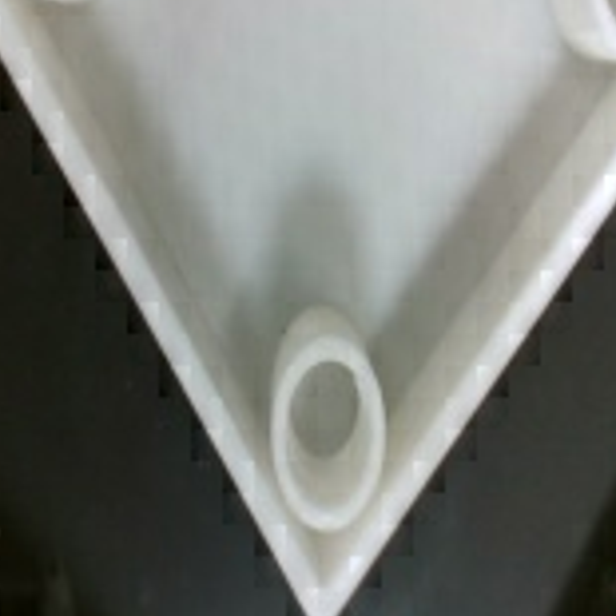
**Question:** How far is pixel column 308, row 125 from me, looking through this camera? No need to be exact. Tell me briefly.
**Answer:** Maybe 19 cm.

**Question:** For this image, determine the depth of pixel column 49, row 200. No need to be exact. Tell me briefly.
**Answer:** Approximately 19 cm.

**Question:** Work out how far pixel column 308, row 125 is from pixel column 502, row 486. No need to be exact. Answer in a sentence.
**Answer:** I'd say 10 cm.

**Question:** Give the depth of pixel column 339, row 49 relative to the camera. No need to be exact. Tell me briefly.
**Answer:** Somewhere near 19 cm.

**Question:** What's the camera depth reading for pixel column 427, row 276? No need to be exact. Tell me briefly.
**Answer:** Depth: 20 cm.

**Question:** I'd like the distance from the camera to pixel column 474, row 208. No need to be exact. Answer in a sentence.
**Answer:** That's 20 cm.

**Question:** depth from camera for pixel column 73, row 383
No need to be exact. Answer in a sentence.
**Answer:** Its depth is about 20 cm.

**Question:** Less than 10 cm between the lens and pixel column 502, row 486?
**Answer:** no

